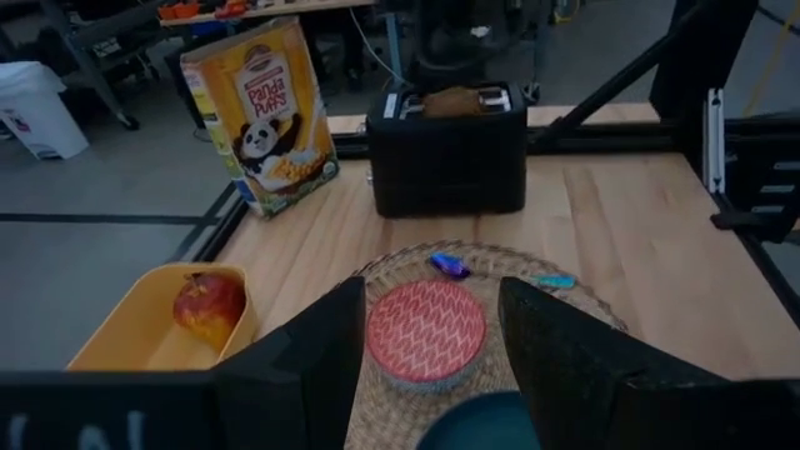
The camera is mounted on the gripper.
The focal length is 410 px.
The cereal box @ x=248, y=74, length end to end? Give it in inches. Return JSON. Answer: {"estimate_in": 10}
Depth to the cereal box @ x=248, y=74, please. Give it in inches. Return JSON. Answer: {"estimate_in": 22}
